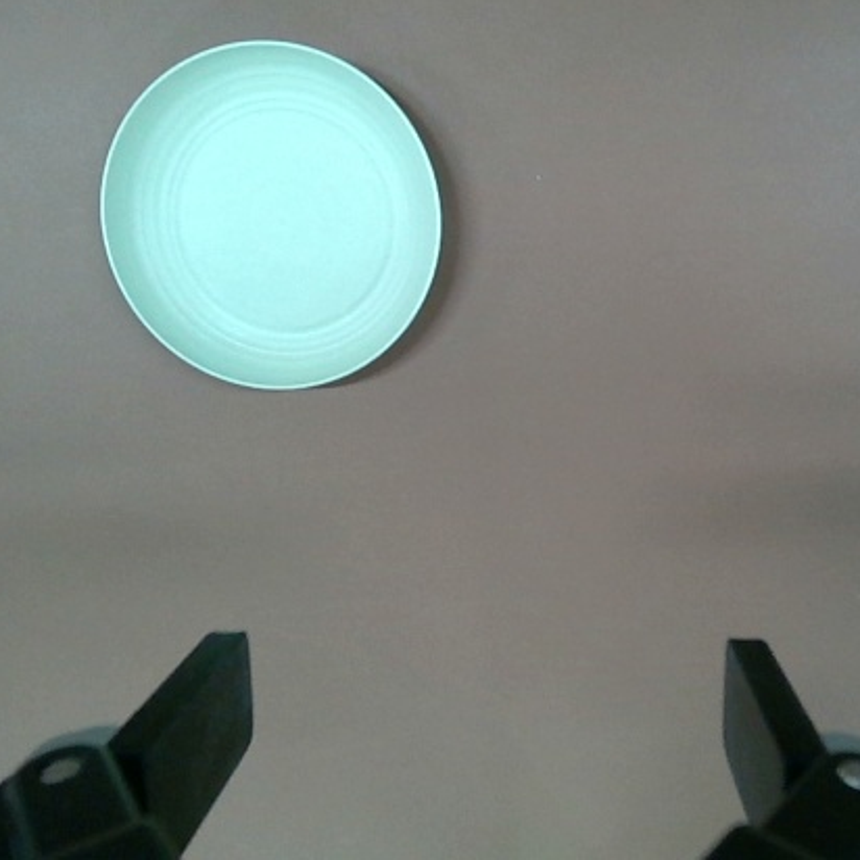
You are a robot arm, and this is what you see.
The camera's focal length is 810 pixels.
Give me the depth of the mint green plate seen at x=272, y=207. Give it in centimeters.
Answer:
55.0 centimeters.
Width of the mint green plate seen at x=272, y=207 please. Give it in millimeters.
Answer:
About 226 millimeters, judging by the image.
